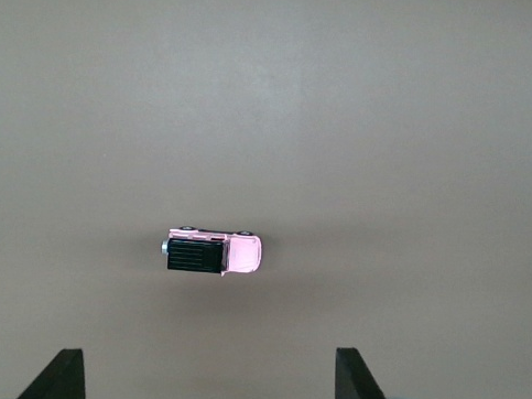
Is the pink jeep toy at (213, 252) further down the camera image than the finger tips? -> no
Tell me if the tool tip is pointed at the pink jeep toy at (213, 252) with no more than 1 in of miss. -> no
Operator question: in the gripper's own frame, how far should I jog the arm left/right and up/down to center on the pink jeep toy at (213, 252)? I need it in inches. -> left by 0.9 in / down by 1.8 in
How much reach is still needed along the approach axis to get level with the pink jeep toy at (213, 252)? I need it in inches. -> 15.2 in
